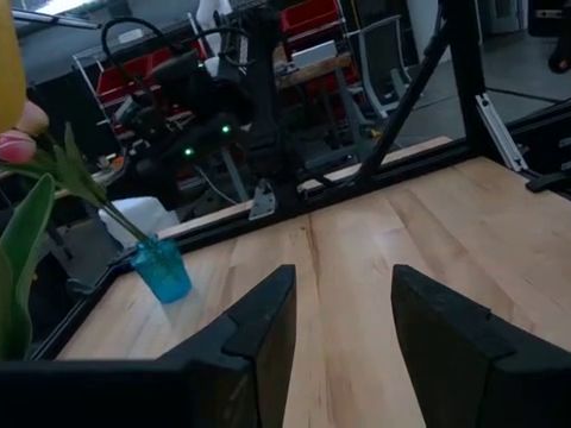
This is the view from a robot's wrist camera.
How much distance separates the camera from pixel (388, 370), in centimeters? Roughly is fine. The depth is 32 centimeters.
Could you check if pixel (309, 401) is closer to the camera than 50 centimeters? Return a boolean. true
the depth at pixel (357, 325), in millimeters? Somewhere near 391 millimeters.
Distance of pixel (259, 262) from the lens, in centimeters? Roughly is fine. It's 60 centimeters away.
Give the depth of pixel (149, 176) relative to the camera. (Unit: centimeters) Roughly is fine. Approximately 51 centimeters.
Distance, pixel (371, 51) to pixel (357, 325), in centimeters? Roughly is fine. 282 centimeters or so.
